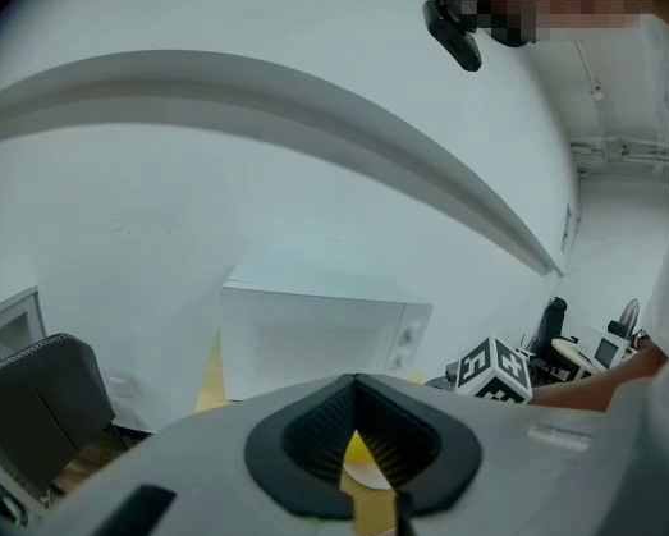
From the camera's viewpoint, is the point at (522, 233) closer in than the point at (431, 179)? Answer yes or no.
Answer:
no
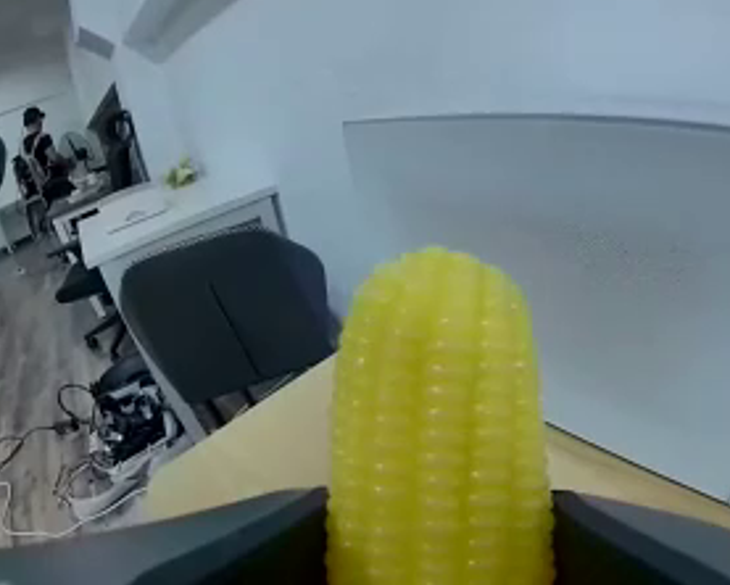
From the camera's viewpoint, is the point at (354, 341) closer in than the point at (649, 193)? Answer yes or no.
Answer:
yes
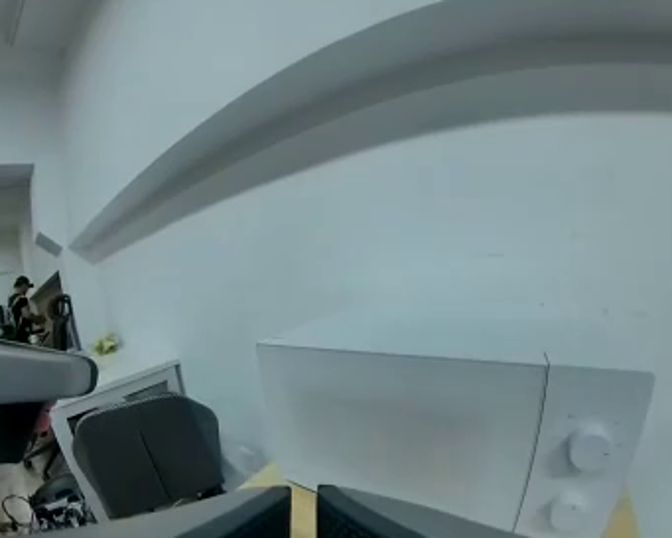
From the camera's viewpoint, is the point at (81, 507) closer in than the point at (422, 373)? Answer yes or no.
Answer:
no
